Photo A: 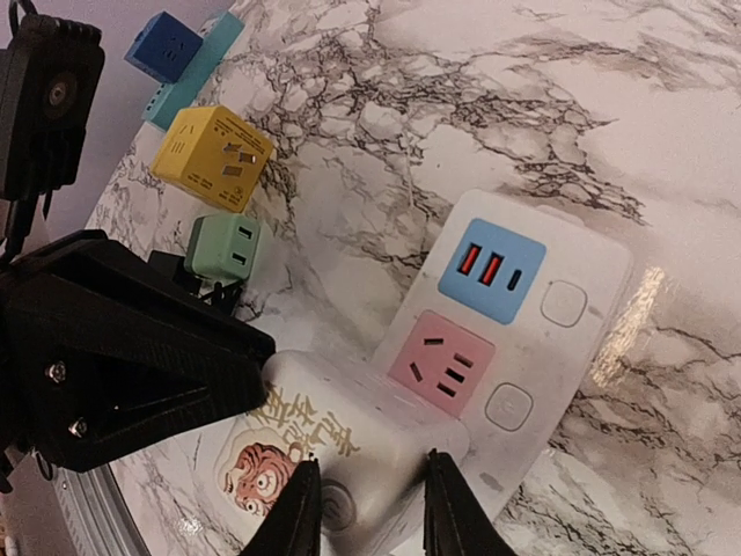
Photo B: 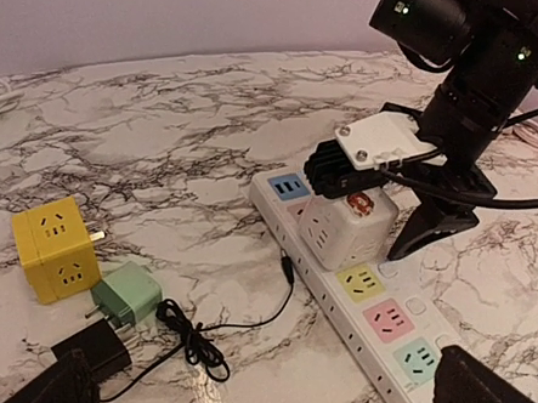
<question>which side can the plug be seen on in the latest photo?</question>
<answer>right</answer>
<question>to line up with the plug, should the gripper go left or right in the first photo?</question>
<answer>left</answer>
